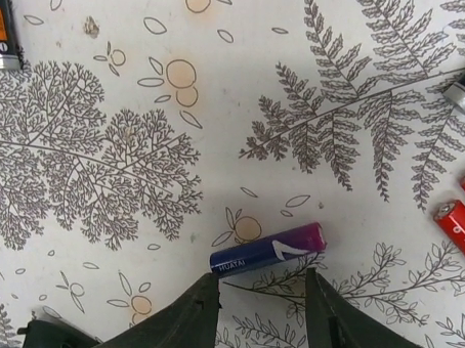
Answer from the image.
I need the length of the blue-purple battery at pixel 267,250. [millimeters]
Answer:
44
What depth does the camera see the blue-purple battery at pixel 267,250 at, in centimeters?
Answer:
14
